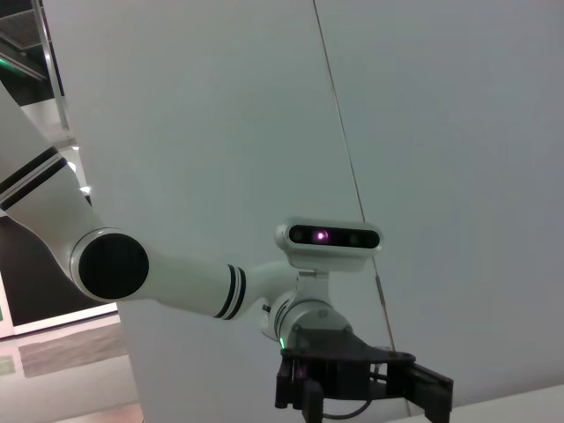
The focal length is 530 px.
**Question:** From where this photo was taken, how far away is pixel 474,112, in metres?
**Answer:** ~0.779 m

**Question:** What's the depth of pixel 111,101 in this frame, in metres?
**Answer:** ~0.823 m

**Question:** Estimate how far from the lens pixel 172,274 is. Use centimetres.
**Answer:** ~49.0 cm

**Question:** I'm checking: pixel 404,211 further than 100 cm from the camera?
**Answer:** no

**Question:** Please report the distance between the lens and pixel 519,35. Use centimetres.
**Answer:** ~76.5 cm

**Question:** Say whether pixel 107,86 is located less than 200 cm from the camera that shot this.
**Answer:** yes

